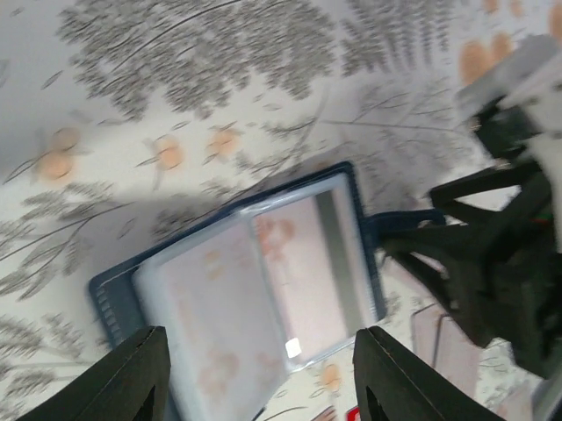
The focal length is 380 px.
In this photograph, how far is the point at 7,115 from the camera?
0.447 feet

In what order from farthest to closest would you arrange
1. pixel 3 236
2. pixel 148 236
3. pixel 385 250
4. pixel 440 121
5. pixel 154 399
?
pixel 440 121 → pixel 385 250 → pixel 148 236 → pixel 3 236 → pixel 154 399

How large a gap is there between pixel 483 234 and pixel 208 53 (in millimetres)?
152

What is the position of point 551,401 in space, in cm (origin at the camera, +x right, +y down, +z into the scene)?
(27.8, 19.6, 40.7)

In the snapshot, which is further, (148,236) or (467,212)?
(467,212)

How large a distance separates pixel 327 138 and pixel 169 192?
0.100 metres

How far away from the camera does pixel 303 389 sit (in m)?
0.226

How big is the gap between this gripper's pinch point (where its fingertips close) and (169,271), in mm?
64

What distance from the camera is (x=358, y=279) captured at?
8.69 inches

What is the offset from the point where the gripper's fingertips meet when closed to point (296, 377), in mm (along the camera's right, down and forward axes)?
(13, 63, 127)

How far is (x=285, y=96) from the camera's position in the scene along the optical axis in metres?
0.206

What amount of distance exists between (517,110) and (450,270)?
0.076 m

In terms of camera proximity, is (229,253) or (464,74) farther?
(464,74)

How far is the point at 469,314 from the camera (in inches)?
7.35

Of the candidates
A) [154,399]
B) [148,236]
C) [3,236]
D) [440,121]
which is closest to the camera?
[154,399]

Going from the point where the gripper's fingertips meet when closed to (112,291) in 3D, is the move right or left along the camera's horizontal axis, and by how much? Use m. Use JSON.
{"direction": "left", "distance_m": 0.060}

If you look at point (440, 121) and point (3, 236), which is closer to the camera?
point (3, 236)

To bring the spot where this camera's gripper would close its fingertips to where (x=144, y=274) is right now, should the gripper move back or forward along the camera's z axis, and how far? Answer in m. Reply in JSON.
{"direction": "forward", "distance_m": 0.045}

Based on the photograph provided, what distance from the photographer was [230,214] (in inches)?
7.27

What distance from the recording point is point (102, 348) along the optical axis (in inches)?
6.32

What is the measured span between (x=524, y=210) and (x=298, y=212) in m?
0.102

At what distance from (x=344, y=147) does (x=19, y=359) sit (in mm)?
193

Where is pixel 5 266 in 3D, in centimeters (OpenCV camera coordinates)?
(-10.6, 2.2, 13.9)

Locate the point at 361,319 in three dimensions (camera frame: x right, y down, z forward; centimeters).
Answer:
(4.6, 6.4, 22.5)

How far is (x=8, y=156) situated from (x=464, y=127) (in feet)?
0.969

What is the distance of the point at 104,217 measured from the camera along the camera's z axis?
158mm

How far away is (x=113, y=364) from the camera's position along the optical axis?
0.226 ft
